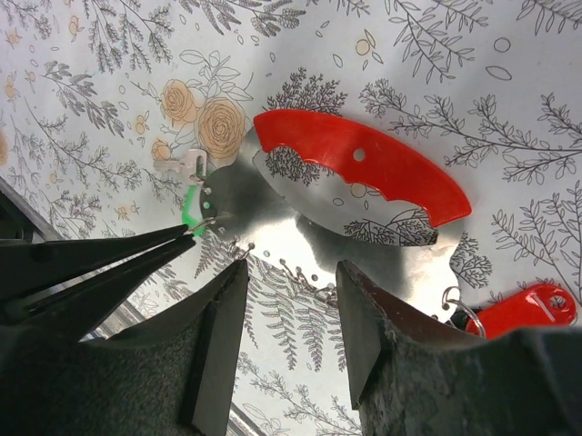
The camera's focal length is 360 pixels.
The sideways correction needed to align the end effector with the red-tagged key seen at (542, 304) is 11.5 cm to the right.
